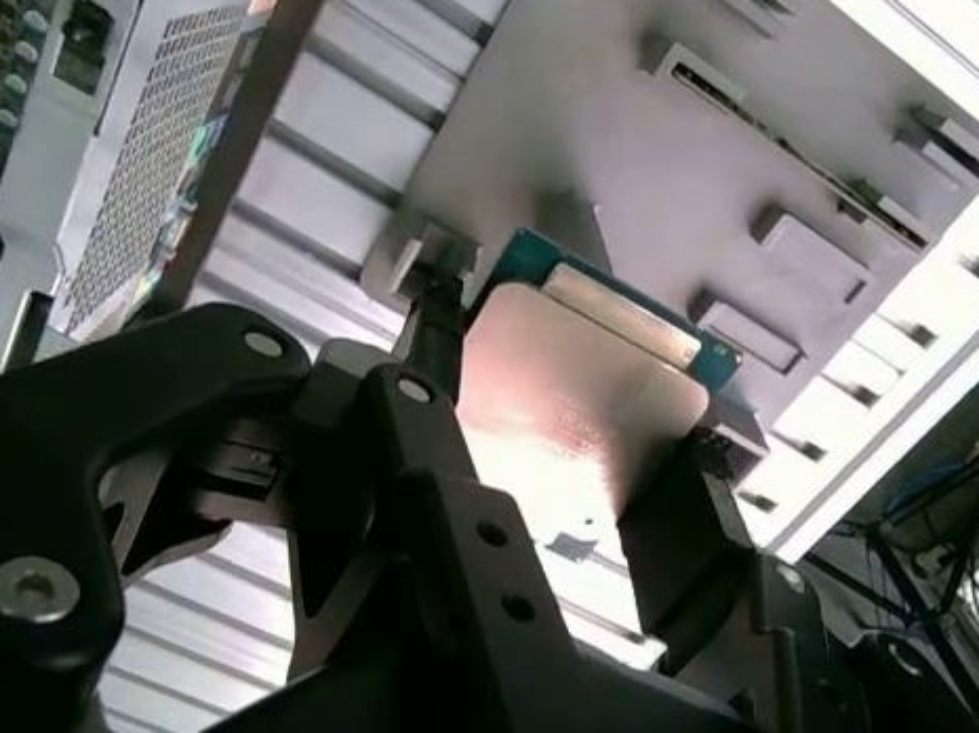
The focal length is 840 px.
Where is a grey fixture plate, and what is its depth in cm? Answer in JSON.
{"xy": [573, 106], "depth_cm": 35.1}
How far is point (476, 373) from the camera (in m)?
0.138
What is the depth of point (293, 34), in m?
0.328
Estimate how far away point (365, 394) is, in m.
0.107
